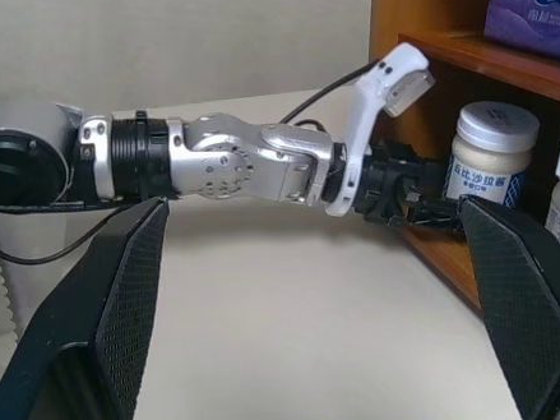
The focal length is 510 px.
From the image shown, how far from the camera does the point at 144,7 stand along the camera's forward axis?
85.7cm

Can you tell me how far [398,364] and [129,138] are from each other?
22.2 cm

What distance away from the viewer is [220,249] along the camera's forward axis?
41.1 cm

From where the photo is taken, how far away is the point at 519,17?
31.3cm

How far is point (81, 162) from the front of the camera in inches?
12.69

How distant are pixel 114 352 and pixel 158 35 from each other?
89.7 centimetres

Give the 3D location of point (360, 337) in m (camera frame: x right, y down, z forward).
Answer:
(0.052, 0.082, 0.328)

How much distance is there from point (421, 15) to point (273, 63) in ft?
2.002

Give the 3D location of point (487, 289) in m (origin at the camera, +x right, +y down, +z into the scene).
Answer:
(0.040, 0.015, 0.098)

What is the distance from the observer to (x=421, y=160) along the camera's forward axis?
1.181ft

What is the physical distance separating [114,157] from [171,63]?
639 mm

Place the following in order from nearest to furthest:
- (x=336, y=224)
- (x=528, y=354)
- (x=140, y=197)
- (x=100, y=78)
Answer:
1. (x=528, y=354)
2. (x=140, y=197)
3. (x=336, y=224)
4. (x=100, y=78)

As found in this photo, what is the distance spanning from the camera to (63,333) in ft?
0.225

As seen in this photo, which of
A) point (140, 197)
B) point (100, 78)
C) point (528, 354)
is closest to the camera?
point (528, 354)

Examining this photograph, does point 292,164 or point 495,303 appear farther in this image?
point 292,164

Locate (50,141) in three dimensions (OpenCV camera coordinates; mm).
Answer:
(-141, -43, 304)

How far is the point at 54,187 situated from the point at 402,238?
266 millimetres

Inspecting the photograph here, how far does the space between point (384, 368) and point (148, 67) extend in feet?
2.498

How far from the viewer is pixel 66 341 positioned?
2.65 inches

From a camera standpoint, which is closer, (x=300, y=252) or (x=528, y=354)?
(x=528, y=354)

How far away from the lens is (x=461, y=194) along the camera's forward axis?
344mm

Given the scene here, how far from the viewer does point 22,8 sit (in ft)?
2.688

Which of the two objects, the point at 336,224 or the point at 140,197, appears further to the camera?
the point at 336,224
